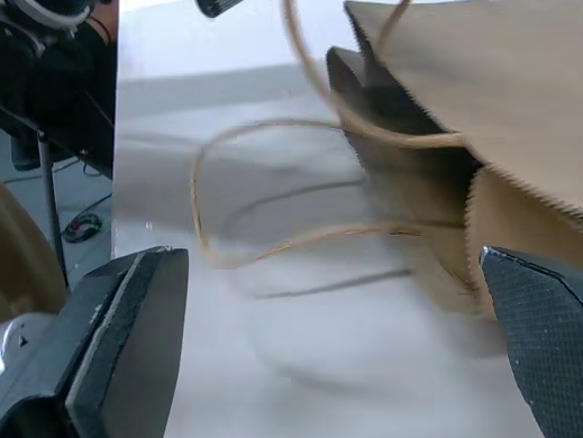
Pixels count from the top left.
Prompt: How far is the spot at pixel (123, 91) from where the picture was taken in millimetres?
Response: 399 mm

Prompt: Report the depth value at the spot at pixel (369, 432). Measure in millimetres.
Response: 166 mm

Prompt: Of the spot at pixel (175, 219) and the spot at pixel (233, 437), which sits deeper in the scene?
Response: the spot at pixel (175, 219)

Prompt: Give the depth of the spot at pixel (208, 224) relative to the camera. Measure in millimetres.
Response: 260 mm

